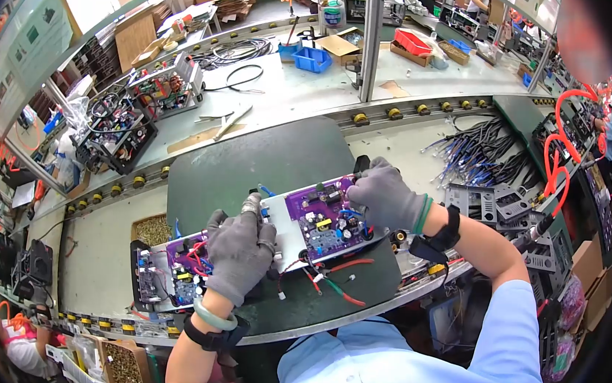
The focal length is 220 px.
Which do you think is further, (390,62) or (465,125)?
(390,62)

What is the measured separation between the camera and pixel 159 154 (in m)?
0.72

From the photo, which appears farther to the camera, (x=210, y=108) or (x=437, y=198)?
(x=210, y=108)

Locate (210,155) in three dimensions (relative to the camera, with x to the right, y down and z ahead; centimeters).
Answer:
(-31.4, -12.0, 68.6)

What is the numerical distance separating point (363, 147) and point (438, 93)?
475 millimetres

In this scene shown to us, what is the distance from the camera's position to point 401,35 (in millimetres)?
877

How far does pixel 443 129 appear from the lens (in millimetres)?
787

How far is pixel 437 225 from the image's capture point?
0.924 ft

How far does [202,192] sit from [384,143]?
0.64m

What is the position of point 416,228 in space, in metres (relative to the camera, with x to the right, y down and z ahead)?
(0.162, 0.054, 0.296)

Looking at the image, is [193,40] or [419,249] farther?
[193,40]

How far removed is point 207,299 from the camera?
25.8cm

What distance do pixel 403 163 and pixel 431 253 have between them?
0.47 m

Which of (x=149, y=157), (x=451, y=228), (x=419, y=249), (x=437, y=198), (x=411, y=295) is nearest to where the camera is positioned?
(x=451, y=228)

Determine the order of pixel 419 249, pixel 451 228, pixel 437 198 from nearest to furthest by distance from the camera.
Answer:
pixel 451 228
pixel 419 249
pixel 437 198

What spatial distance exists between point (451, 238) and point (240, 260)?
0.992 ft

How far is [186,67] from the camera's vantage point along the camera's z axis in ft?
2.19

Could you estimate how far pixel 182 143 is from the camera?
72.2cm

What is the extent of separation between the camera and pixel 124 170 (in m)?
0.65

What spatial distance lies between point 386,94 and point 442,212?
2.109ft

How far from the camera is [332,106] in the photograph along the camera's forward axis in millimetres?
761

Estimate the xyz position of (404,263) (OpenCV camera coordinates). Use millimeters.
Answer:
(277, 199, 560)

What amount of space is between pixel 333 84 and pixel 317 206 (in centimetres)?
61.2
